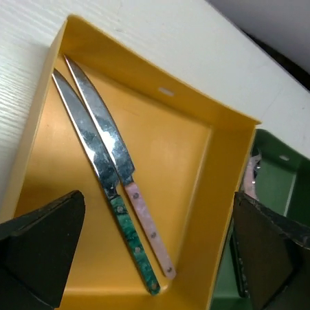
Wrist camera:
The yellow bin at (x=192, y=110), left of the hand or right of it?
=> right
Compute the distance along the gripper's forward axis from the finger tips to the yellow bin at (x=192, y=110).
=> about 12.8 cm
